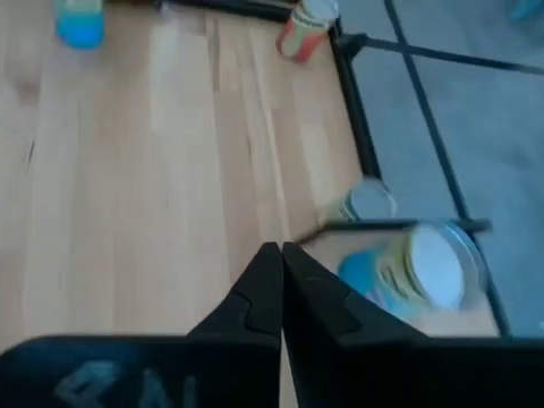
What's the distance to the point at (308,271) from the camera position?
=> 8.7 centimetres
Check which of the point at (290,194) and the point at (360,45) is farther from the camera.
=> the point at (360,45)
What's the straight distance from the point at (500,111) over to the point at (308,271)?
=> 265.3 centimetres
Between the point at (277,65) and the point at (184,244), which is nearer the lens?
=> the point at (184,244)
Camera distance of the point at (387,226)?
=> 35.6 centimetres
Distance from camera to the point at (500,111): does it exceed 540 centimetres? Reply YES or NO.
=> NO
